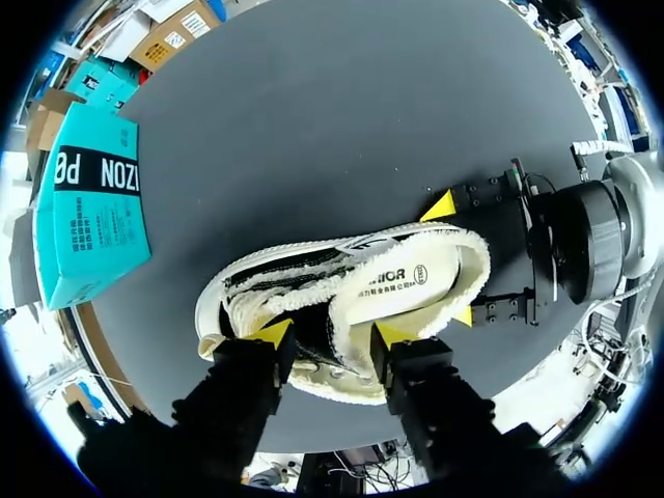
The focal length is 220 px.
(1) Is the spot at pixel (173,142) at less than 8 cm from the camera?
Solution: no
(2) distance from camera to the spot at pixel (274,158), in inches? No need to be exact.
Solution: 8 in
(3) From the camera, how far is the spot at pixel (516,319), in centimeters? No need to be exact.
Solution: 13 cm
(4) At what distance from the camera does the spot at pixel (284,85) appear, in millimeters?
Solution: 185 mm
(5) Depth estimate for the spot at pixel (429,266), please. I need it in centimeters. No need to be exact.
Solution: 17 cm
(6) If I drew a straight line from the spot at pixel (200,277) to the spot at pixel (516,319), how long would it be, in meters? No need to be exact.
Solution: 0.31 m
